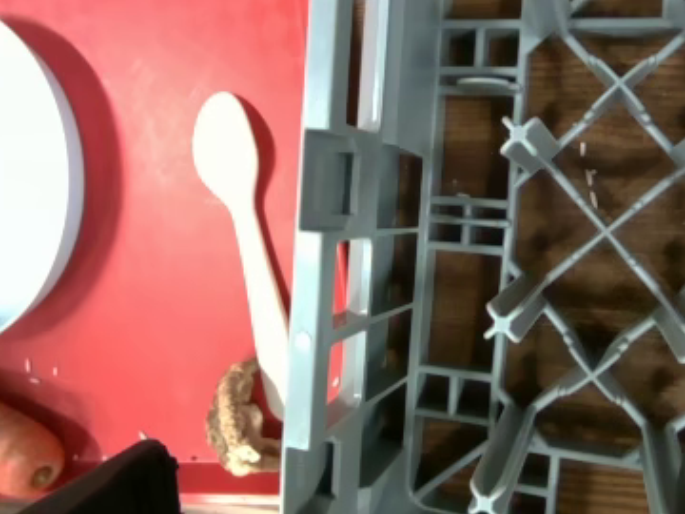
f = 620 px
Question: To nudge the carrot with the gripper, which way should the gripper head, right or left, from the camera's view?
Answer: left

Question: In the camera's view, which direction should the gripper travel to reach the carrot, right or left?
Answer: left

